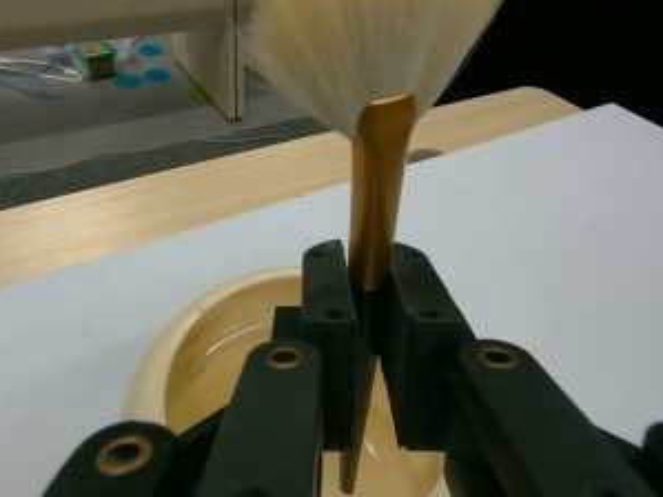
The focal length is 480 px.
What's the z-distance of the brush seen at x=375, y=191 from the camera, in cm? 8.8 cm or so.
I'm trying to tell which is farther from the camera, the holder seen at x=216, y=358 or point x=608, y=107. Point x=608, y=107 is farther.
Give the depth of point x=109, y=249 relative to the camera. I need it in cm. Somewhere near 32.0 cm.
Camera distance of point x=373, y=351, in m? 0.107 m, roughly.
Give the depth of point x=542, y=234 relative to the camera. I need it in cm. 34.9 cm.
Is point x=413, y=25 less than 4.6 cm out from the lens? No
